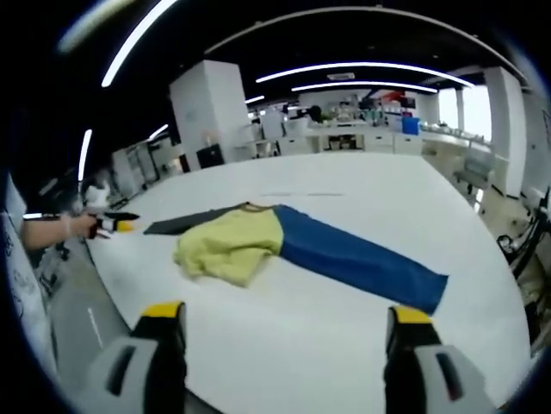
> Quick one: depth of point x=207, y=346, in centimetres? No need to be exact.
21 centimetres
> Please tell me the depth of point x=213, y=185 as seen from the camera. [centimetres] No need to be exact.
89 centimetres
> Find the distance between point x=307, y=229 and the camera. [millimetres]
410 millimetres
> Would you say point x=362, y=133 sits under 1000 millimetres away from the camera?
No
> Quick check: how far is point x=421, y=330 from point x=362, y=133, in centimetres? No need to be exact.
245 centimetres
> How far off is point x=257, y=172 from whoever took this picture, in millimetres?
916 millimetres
